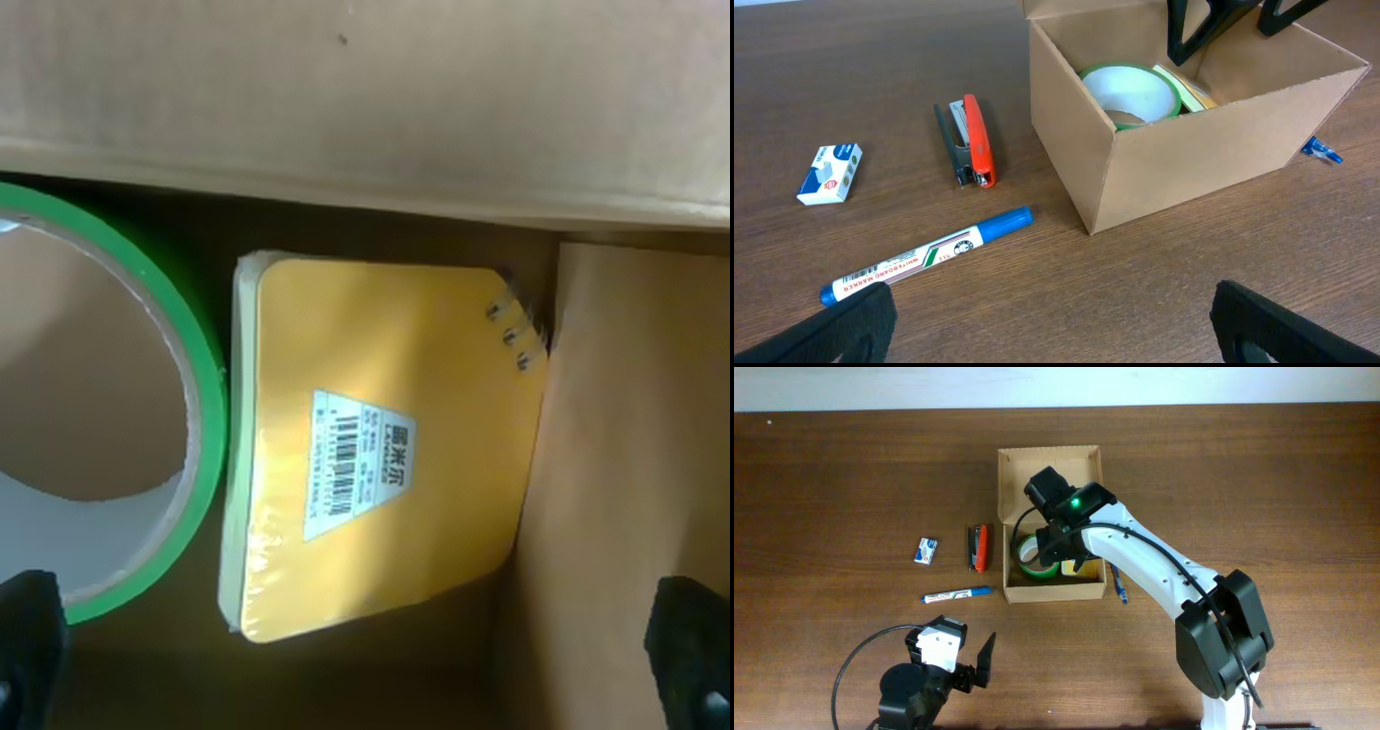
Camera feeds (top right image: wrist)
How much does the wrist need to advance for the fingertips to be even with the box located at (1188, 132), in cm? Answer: Around 10.7 cm
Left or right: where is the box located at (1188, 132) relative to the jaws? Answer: Right
